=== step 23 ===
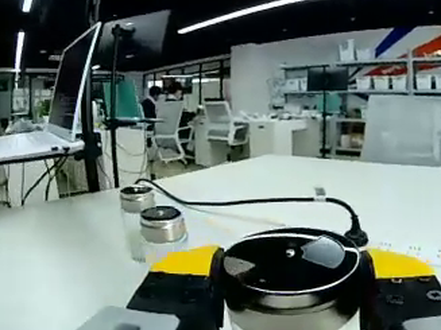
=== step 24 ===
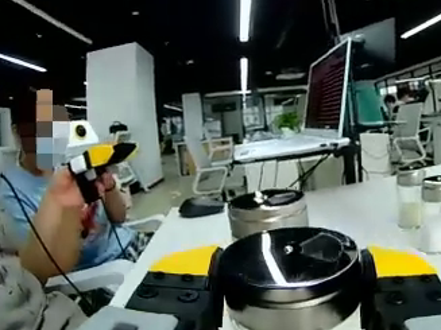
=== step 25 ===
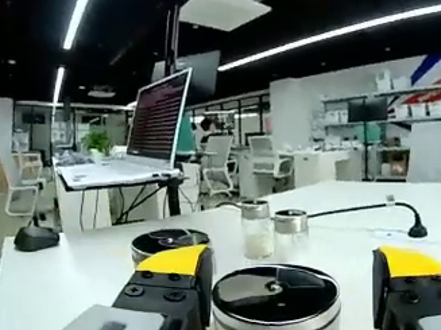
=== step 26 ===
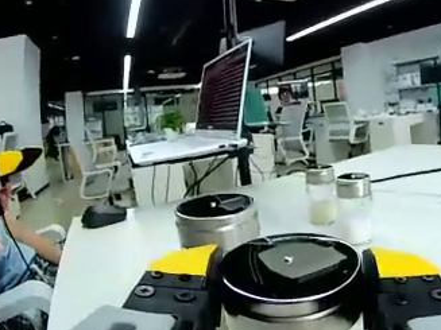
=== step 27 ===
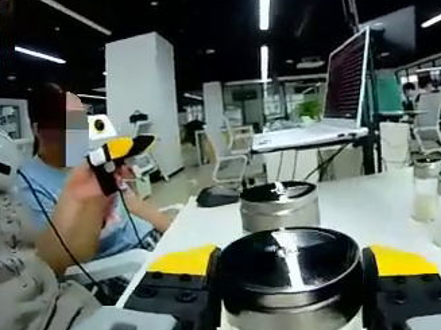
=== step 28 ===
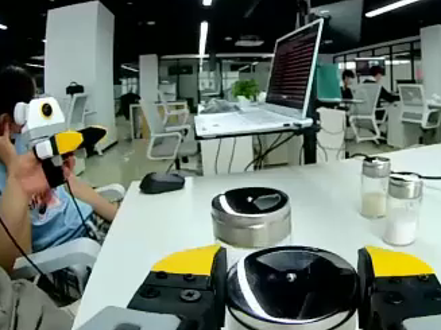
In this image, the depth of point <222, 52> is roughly 5.39 m.
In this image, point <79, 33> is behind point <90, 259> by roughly 3.42 m.
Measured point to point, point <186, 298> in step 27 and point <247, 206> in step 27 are 0.11 m apart.
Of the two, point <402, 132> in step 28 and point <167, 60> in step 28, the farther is point <167, 60> in step 28.
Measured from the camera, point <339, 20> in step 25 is 3.67 m away.
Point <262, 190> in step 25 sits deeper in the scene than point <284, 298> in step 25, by 3.95 m.
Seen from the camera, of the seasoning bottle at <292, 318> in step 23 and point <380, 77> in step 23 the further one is point <380, 77> in step 23.
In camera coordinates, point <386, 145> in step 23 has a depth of 1.10 m.
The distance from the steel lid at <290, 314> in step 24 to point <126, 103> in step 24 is 4.83 m.
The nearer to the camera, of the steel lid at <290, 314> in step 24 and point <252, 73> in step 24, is the steel lid at <290, 314> in step 24.
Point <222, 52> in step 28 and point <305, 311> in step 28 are 5.78 m apart.
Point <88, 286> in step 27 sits 0.52 m from the camera.
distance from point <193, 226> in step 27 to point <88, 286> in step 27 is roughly 0.28 m
